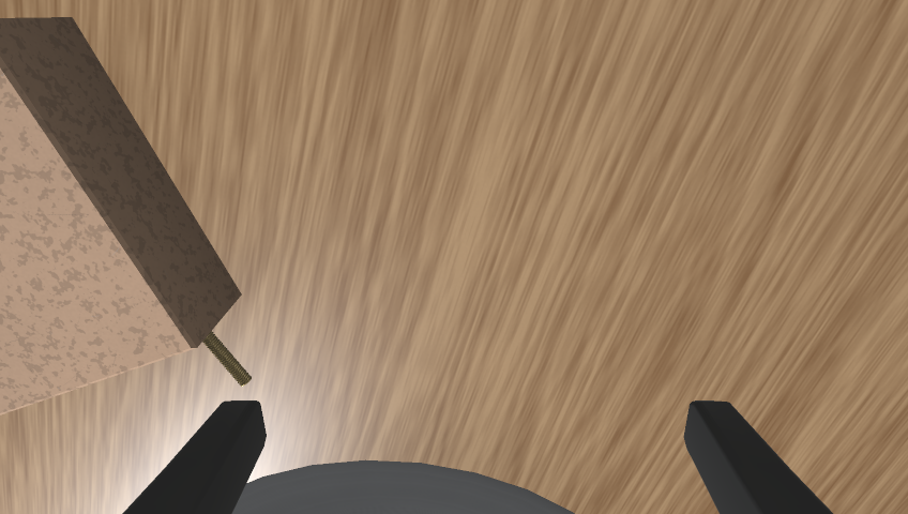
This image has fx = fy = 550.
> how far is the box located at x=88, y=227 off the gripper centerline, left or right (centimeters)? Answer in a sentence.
Measured left/right from the fingertips, the box located at x=88, y=227 sits 8.1 centimeters to the left.
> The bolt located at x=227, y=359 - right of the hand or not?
No
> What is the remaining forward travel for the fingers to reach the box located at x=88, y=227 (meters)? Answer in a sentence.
In the gripper's forward direction, the gap from the tips to the box located at x=88, y=227 measures 0.024 meters.
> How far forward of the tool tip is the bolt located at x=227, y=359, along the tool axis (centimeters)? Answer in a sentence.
Measured along the approach axis, the fingertips are short of the bolt located at x=227, y=359 by 4.8 centimeters.
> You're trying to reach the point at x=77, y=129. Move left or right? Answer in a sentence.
From the hand's current position, the point at x=77, y=129 is to the left.
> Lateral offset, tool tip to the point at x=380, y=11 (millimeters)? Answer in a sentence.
Compared with the fingertips, the point at x=380, y=11 sits off to the side by 21 millimeters to the left.
